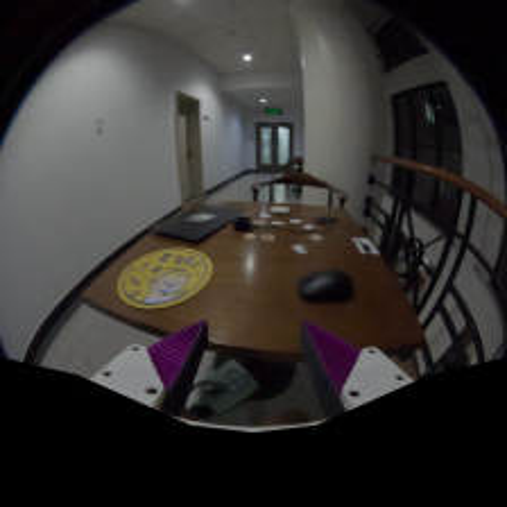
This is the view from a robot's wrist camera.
Input: I'd like to know the width of the dark computer mouse.
Output: 5.7 centimetres
Input: What's the depth of the round yellow mat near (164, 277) in this frame?
Output: 38.8 centimetres
Input: How far away does the brown wooden table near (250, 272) sit from the point where this was shot?
Output: 41.0 centimetres
Input: From the camera, how far is the dark computer mouse?
Output: 32.3 centimetres
